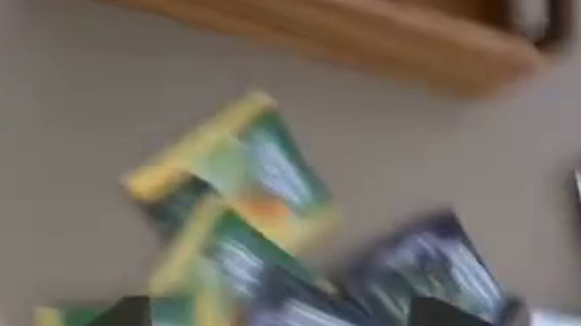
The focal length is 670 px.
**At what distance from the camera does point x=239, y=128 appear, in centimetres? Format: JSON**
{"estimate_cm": 29.4}

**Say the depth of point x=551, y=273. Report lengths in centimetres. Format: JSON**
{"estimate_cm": 35.7}

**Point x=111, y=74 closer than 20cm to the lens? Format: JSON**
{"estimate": false}

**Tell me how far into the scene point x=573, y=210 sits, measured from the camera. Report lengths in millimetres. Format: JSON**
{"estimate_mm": 376}

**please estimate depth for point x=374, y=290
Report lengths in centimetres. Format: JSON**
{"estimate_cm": 29.2}

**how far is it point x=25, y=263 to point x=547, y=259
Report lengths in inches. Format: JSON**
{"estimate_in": 10.2}

